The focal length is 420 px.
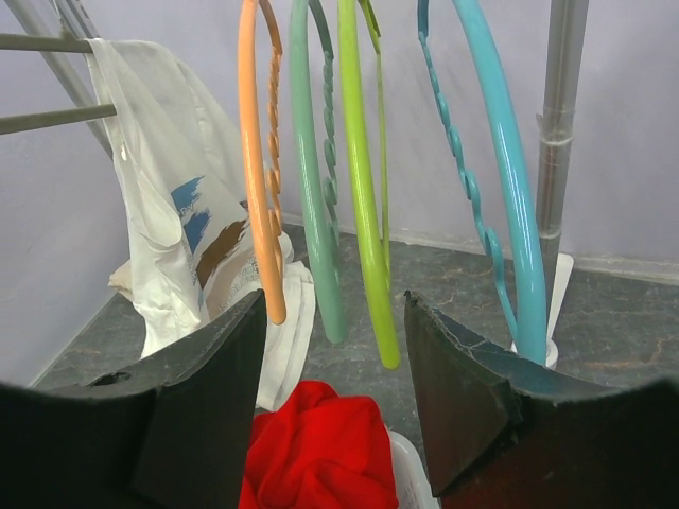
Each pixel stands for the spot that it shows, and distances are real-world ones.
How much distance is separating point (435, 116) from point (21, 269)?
2.429ft

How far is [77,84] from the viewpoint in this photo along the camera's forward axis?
1.484ft

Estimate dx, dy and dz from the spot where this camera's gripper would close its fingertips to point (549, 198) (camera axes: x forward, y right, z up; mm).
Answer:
(196, 178, 65)

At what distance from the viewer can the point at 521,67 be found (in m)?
0.48

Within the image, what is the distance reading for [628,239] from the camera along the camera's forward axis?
23.42 inches

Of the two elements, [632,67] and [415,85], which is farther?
[415,85]

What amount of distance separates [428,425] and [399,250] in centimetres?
64.3

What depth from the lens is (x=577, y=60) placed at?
0.26 metres

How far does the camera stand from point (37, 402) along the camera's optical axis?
40 mm

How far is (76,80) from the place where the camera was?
450 millimetres

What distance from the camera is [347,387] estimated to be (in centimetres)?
58.6

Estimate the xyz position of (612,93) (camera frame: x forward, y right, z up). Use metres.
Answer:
(0.469, 0.313, 0.186)

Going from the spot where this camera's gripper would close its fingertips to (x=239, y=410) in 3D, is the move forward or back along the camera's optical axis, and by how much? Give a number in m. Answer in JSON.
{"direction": "back", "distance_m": 0.044}

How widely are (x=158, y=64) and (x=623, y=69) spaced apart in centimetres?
51.1

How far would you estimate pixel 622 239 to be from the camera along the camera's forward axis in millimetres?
598

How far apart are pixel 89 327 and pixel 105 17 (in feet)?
1.81

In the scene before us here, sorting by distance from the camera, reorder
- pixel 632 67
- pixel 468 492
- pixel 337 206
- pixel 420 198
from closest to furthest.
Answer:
pixel 468 492 < pixel 632 67 < pixel 420 198 < pixel 337 206

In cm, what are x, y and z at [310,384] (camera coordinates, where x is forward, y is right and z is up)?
(43.3, -3.0, -13.5)

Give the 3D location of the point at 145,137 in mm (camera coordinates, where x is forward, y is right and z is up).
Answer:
(457, -215, 132)

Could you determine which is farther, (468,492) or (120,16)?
(120,16)

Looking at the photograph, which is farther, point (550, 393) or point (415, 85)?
point (415, 85)

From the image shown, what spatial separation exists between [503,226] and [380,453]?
414 millimetres

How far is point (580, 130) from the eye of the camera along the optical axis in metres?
0.51

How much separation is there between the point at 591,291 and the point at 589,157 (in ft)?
0.67

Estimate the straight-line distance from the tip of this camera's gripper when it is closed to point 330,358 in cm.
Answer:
49.3

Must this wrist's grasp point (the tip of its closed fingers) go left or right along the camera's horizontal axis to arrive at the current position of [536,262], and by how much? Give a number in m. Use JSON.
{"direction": "right", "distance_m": 0.086}

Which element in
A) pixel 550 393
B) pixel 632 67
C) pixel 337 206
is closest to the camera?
pixel 550 393
